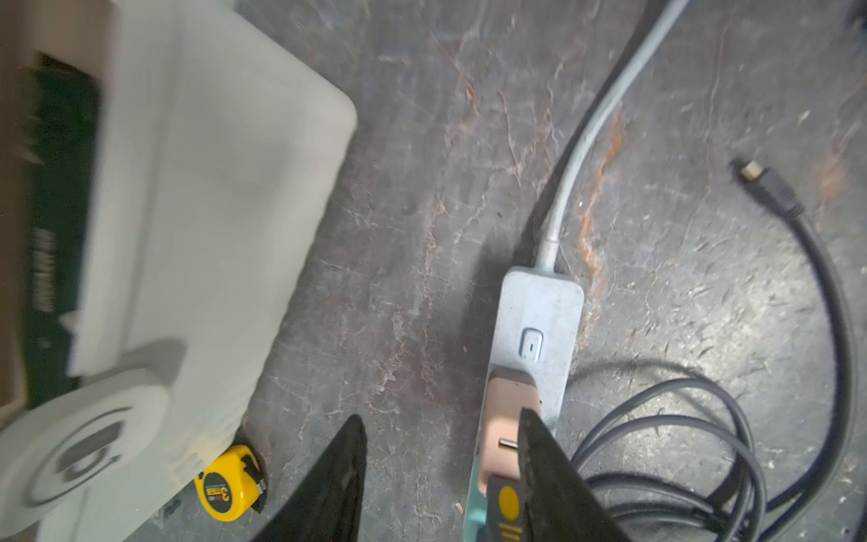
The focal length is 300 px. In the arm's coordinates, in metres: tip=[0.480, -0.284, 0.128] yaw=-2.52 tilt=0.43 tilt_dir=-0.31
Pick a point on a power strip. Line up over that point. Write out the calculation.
Power strip: pixel (540, 310)
Where the gripper would land: (483, 319)
Gap right in the picture ≈ 0.035 m
Gap up in the picture ≈ 0.015 m
Picture right, in the arm's axes = (cos(yaw), sin(yaw)) = (cos(-2.52), sin(-2.52)) = (-0.813, -0.582)
Picture up, in the arm's axes = (-sin(yaw), cos(yaw)) = (0.582, -0.813)
Move = gap right · picture right + gap up · picture up = 0.035 · (-0.813, -0.582) + 0.015 · (0.582, -0.813) = (-0.020, -0.033) m
Goal = tip + move = (0.480, -0.284) + (-0.020, -0.033) = (0.460, -0.317) m
Distance to move = √((-0.020)² + (-0.033)²) = 0.039 m
Lined up before the move (within 0.02 m)? 0.039 ≥ 0.02, so no
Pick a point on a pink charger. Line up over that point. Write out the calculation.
Pink charger: pixel (504, 423)
Where the gripper would land: (483, 319)
Gap right in the picture ≈ 0.019 m
Gap up in the picture ≈ -0.023 m
Picture right, in the arm's axes = (cos(yaw), sin(yaw)) = (cos(-2.52), sin(-2.52)) = (-0.813, -0.582)
Picture up, in the arm's axes = (-sin(yaw), cos(yaw)) = (0.582, -0.813)
Move = gap right · picture right + gap up · picture up = 0.019 · (-0.813, -0.582) + (-0.023) · (0.582, -0.813) = (-0.029, 0.008) m
Goal = tip + move = (0.480, -0.284) + (-0.029, 0.008) = (0.451, -0.276) m
Distance to move = √((-0.029)² + 0.008²) = 0.030 m
Lined up before the move (within 0.02 m)? 0.030 ≥ 0.02, so no
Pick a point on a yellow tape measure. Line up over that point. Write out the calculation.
Yellow tape measure: pixel (229, 488)
Where the gripper would land: (483, 319)
Gap right in the picture ≈ -0.215 m
Gap up in the picture ≈ -0.153 m
Picture right, in the arm's axes = (cos(yaw), sin(yaw)) = (cos(-2.52), sin(-2.52)) = (-0.813, -0.582)
Picture up, in the arm's axes = (-sin(yaw), cos(yaw)) = (0.582, -0.813)
Move = gap right · picture right + gap up · picture up = -0.215 · (-0.813, -0.582) + (-0.153) · (0.582, -0.813) = (0.086, 0.250) m
Goal = tip + move = (0.480, -0.284) + (0.086, 0.250) = (0.566, -0.034) m
Distance to move = √(0.086² + 0.250²) = 0.264 m
Lined up before the move (within 0.02 m)? 0.264 ≥ 0.02, so no
